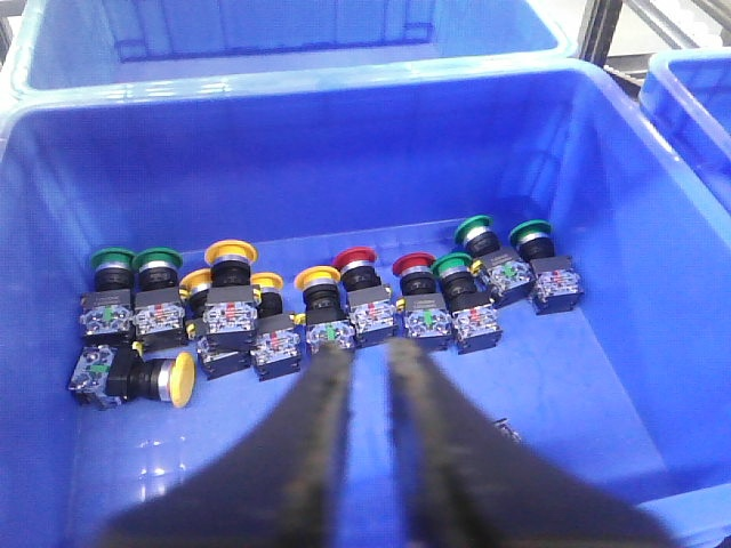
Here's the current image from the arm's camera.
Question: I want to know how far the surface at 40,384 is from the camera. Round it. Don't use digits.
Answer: Thirty-four centimetres.

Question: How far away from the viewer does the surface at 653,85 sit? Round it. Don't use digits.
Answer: Forty-three centimetres.

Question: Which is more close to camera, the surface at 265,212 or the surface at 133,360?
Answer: The surface at 133,360.

